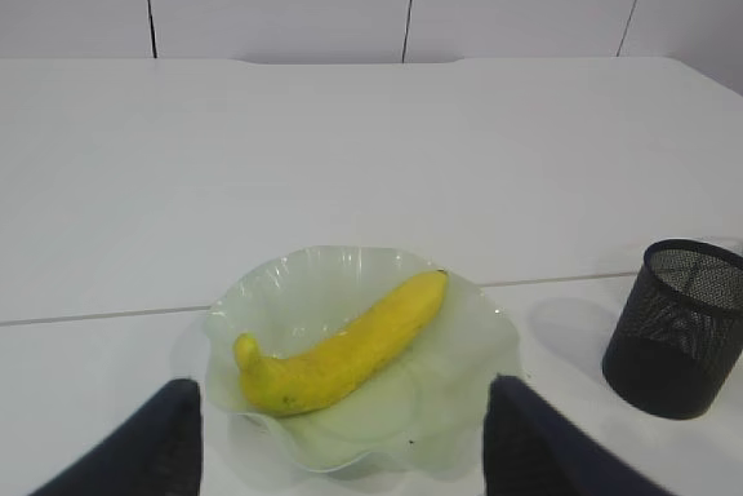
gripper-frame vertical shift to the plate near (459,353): Down: 16.1 cm.
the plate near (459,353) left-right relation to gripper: Right.
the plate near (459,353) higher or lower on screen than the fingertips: Higher.
